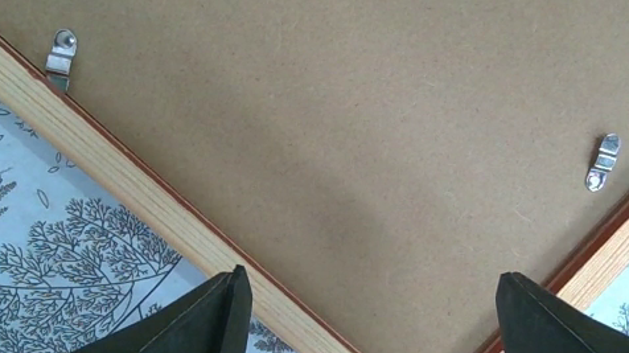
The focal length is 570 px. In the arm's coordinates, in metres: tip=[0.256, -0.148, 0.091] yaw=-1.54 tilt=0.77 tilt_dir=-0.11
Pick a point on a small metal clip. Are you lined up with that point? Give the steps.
Small metal clip: at (611, 144)
Spot straight below the gripper: (352, 235)
Offset right in the picture ≈ 0.104 m
Offset up in the picture ≈ 0.034 m
Picture right, in the arm's axes = (cos(yaw), sin(yaw)) = (cos(-1.54), sin(-1.54)) = (0.031, -1.000)
Picture up, in the arm's axes = (-sin(yaw), cos(yaw)) = (1.000, 0.031)
Move = offset right * picture right + offset up * picture up = 0.104 * (0.031, -1.000) + 0.034 * (1.000, 0.031) = (0.037, -0.103) m
Goal = tip + move = (0.256, -0.148) + (0.037, -0.103) = (0.293, -0.251) m
Length of the move = sqrt(0.037^2 + (-0.103)^2) = 0.109 m
Lined up (within 0.02 m)? 0.109 >= 0.02, so no
